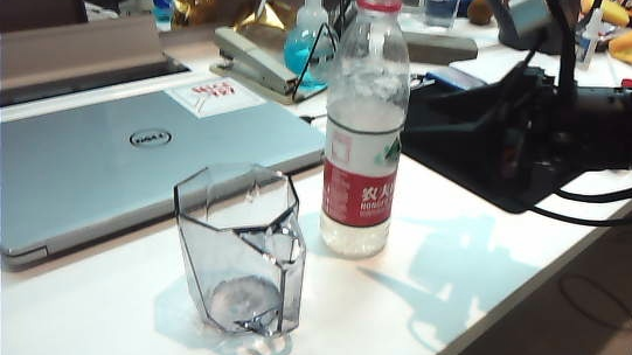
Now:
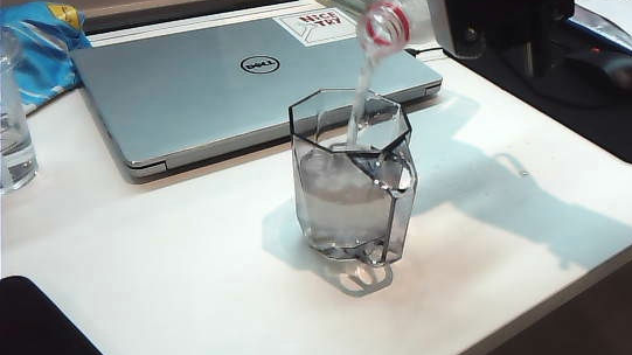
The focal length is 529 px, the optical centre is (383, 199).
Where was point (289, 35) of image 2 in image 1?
[181, 107]
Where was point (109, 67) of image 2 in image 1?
out of view
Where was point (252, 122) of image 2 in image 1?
[143, 198]
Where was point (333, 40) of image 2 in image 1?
[227, 110]
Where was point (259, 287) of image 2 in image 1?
out of view
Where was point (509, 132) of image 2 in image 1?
[402, 191]
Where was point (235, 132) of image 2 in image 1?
[123, 210]
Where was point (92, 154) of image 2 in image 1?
out of view
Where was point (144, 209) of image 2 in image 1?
[23, 299]
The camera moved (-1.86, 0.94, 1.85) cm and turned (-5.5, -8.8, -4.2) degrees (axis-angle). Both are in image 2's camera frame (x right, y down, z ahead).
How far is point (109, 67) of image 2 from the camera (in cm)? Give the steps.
Same point in image 1: out of view, so can't triangulate
Depth by eye: about 53.0 cm
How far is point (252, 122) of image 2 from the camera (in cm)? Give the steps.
Same point in image 1: (143, 198)
Lens distortion: small
Without the rotation = (143, 198) rotated by (5.5, 8.8, 4.2) degrees = (237, 135)
Shift in x = 237 - 252 = -15 px
Pixels from centre = 237 - 383 = -146 px
Depth = (focal length * move right - pixels from centre * move ahead) / shift = (529 * (-1.86) - (-146) * 1.85) / (-15) = (-983.94 - (-270.1)) / (-15) = -713.84 / (-15) = 47.6 cm
